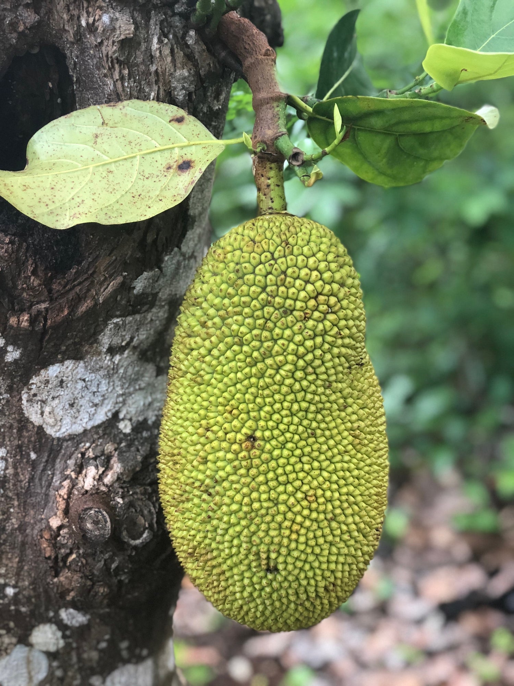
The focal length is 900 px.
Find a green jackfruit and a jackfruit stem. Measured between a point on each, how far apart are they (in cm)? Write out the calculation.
Green jackfruit: pixel (272, 426), depth ≈ 61.1 cm
Jackfruit stem: pixel (261, 106), depth ≈ 64.2 cm
Offset in the image plane ≈ 22.4 cm
Depth offset = 64.2 - 61.1 = 3.1 cm
Straight-line distance = √(offset in the image plane² + depth offset²) = √(22.4² + 3.1²) = 22.6 cm
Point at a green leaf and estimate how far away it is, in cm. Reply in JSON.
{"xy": [393, 136], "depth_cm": 65.8}
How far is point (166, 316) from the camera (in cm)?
72.5
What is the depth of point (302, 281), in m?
0.612
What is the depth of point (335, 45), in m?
0.747
